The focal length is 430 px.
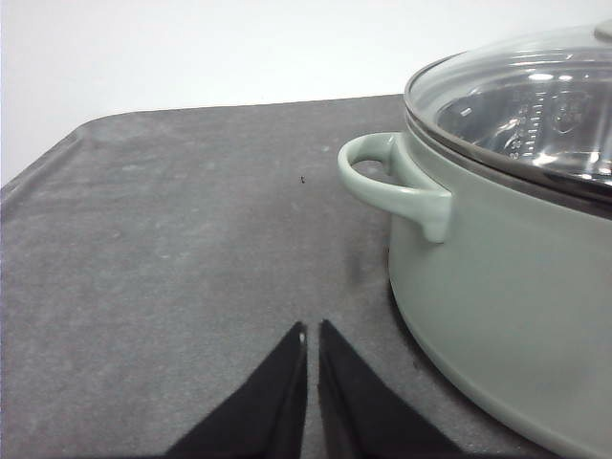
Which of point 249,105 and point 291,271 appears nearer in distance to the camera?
point 291,271

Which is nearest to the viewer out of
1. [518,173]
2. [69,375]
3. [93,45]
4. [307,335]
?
[307,335]

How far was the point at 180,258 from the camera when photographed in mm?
369

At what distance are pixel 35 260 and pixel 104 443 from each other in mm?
219

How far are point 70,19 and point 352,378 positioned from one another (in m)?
0.758

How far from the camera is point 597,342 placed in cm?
15.1

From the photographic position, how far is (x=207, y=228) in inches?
16.07

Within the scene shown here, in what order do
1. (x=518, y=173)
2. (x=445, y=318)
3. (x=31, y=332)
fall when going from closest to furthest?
(x=518, y=173) → (x=445, y=318) → (x=31, y=332)

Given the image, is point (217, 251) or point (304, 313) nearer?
point (304, 313)

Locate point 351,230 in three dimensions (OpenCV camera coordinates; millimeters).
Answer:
(30, 2, 388)

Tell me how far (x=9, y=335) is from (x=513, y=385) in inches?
12.70

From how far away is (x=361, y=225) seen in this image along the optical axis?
394 millimetres

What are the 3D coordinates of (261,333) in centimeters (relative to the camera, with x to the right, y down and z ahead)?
(-3.8, 7.0, 29.0)

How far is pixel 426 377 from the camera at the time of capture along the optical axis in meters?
0.252

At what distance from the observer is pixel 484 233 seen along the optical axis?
169 mm

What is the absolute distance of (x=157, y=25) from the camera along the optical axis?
0.660 m

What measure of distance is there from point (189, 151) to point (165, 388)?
384 millimetres

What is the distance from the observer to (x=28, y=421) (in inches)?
9.65

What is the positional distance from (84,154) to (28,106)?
8.83 inches

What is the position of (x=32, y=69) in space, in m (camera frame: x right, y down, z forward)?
(-0.452, -0.252, 0.687)

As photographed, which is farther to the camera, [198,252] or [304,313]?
[198,252]

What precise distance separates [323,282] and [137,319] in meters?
0.136

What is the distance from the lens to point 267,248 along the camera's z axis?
0.373 meters
